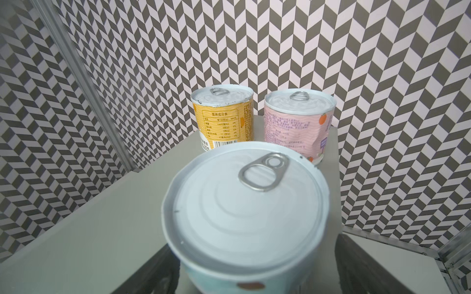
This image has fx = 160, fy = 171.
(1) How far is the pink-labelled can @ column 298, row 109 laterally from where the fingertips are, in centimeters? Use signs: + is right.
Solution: 5.0
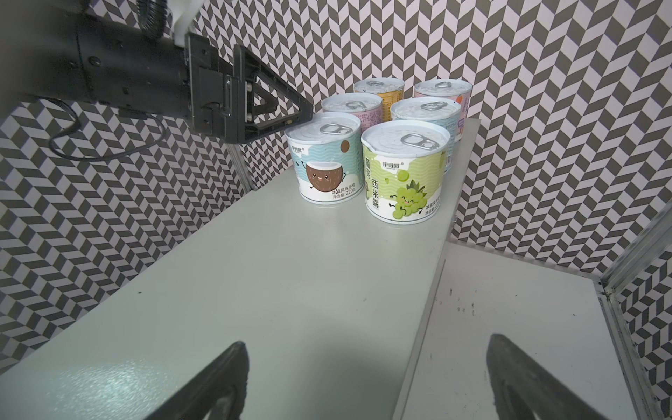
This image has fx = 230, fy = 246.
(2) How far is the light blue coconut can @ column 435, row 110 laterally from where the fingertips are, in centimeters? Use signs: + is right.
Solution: 8.7
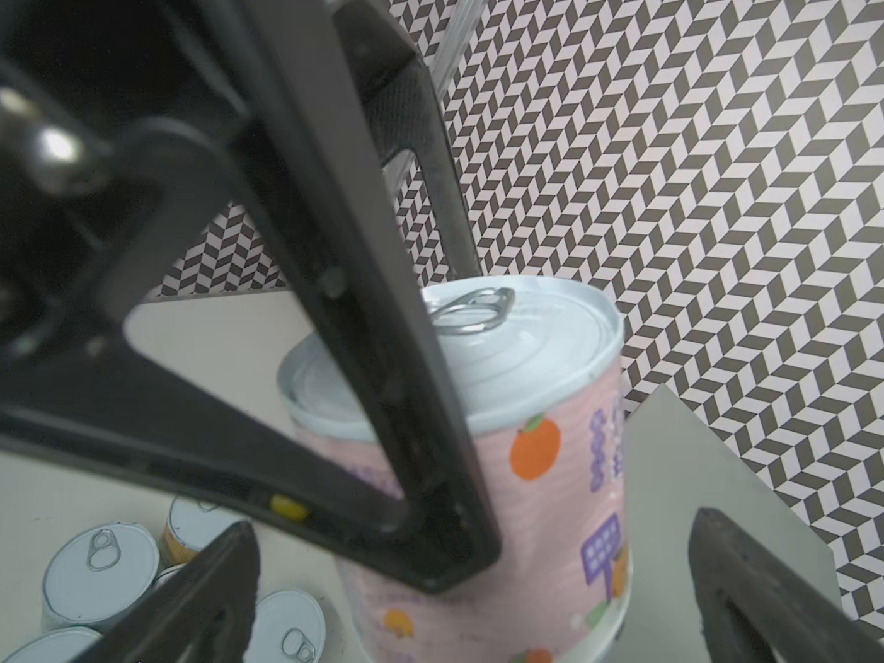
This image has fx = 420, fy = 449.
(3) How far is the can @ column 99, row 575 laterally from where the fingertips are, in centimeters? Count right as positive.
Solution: -28.9
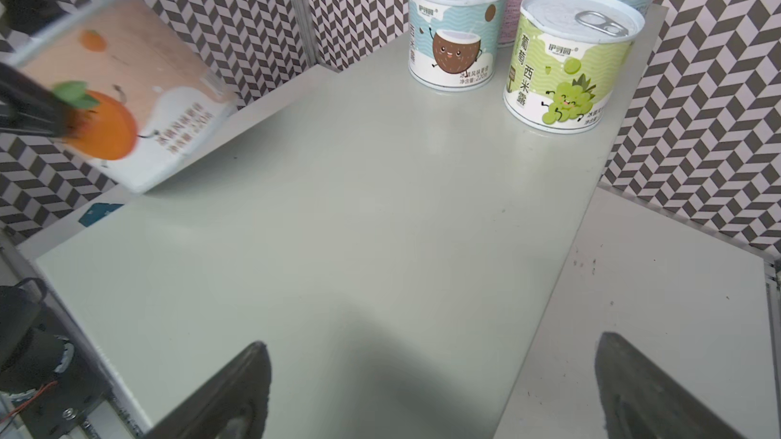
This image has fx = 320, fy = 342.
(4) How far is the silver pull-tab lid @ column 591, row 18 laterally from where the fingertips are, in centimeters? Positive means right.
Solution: 11.0
